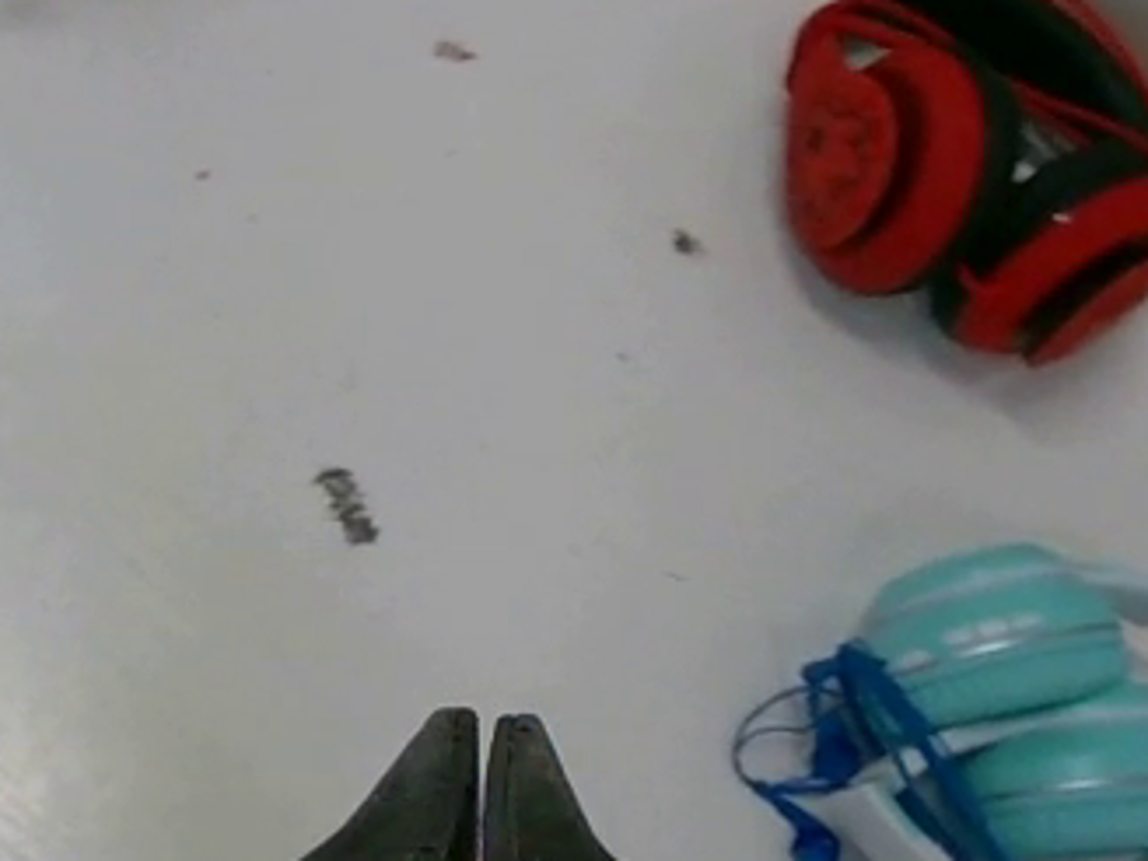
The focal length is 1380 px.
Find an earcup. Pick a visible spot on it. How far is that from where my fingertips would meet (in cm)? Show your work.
Where the fingertips would meet: pixel (484, 744), depth ≈ 14.9 cm
Earcup: pixel (908, 138), depth ≈ 46.3 cm
Ahead = object depth - fingertip depth = 46.3 - 14.9 = 31.4 cm
Right of the fingertips ≈ 13.1 cm
Down from the fingertips ≈ -16.4 cm
Distance = sqrt(ahead^2 + right^2 + down^2) = sqrt(31.4^2 + 13.1^2 + (-16.4)^2) = 37.8 cm
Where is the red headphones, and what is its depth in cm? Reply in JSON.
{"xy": [922, 71], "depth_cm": 46.8}
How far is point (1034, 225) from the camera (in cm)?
47.0
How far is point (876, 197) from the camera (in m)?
0.463
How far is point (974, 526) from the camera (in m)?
0.518
